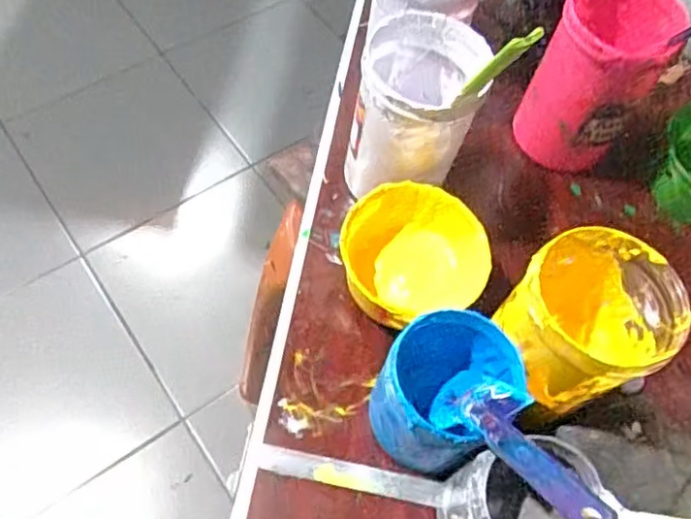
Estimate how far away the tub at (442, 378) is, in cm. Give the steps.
Endpoints: (379, 446), (505, 334)
Real size ≈ 11.6 cm
Apparent size = sqrt((505 - 379)^2 + (446 - 334)^2) = 169 px
Focal length ≈ 660 px
Depth = focal length * real size / apparent size = 660 * 11.6 / 169 = 45.3 cm
